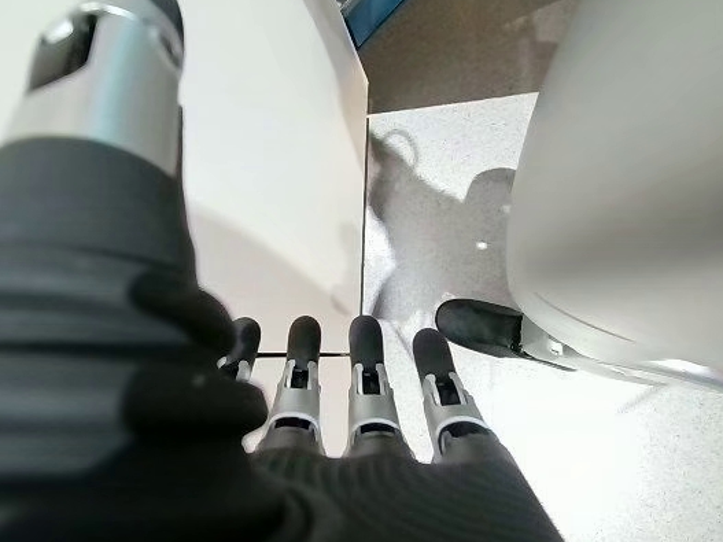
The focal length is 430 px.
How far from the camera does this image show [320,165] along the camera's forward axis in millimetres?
444

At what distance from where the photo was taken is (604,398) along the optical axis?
0.625m

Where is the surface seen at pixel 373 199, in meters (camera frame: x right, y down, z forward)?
(0.019, -0.119, 0.707)

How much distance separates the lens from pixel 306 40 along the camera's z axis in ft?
1.372

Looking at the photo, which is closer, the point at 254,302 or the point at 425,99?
the point at 254,302

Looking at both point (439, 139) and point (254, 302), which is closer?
point (254, 302)

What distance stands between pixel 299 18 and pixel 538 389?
0.548 m

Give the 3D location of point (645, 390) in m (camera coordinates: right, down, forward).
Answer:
(0.361, 0.151, 0.621)

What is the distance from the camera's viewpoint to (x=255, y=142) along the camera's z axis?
0.315m

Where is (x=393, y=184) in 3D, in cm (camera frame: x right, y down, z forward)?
(5.1, -14.4, 70.8)

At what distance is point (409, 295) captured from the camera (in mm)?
666

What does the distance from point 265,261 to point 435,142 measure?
480 mm

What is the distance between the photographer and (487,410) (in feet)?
2.083

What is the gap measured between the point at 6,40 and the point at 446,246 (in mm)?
592

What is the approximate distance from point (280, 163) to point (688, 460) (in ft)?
2.031

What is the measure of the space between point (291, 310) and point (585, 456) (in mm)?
469

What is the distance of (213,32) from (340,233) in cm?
27.4

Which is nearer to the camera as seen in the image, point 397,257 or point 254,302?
point 254,302

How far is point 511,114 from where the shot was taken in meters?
0.703

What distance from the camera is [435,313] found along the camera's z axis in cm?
65.7

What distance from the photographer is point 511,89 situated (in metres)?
0.712
